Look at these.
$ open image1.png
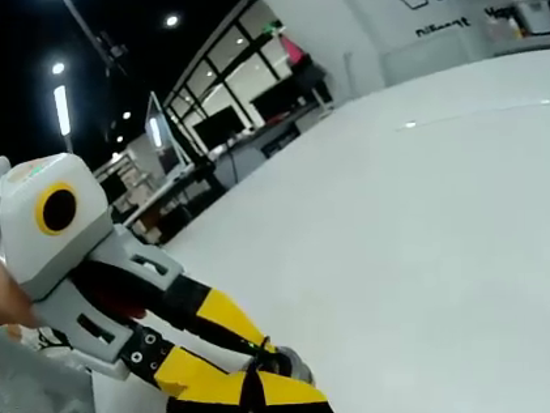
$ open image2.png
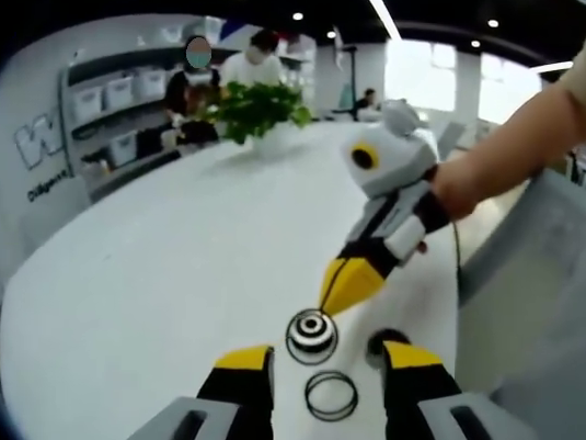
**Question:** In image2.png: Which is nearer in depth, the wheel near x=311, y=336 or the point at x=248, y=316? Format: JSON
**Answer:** {"value": "wheel near x=311, y=336"}

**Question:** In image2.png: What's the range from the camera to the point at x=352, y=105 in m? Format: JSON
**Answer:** {"value_m": 1.81}

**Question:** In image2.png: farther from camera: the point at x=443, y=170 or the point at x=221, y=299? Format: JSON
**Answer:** {"value": "point at x=221, y=299"}

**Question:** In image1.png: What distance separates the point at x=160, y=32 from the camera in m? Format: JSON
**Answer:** {"value_m": 2.53}

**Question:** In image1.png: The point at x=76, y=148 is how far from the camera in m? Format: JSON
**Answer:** {"value_m": 3.30}

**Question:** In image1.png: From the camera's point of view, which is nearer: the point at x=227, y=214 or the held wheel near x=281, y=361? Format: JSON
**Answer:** {"value": "held wheel near x=281, y=361"}

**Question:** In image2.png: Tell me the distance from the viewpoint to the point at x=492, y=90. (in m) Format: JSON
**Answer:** {"value_m": 2.78}

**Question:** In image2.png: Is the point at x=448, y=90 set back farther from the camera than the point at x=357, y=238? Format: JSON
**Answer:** {"value": true}

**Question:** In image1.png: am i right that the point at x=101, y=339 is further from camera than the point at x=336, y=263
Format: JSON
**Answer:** {"value": false}

